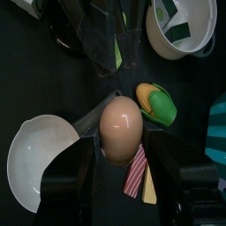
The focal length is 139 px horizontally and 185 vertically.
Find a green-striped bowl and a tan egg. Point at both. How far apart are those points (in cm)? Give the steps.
Green-striped bowl: at (217, 132), depth: about 27.2 cm
Tan egg: at (120, 127), depth: about 11.2 cm
Offset in the image plane: about 20.1 cm
Depth offset = 27.2 - 11.2 = 16.0 cm
Straight-line distance = sqrt(offset in the image plane^2 + depth offset^2) = sqrt(20.1^2 + 16.0^2) = 25.7 cm
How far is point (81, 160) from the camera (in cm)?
8.2
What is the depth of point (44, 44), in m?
0.262
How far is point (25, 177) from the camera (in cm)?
23.0
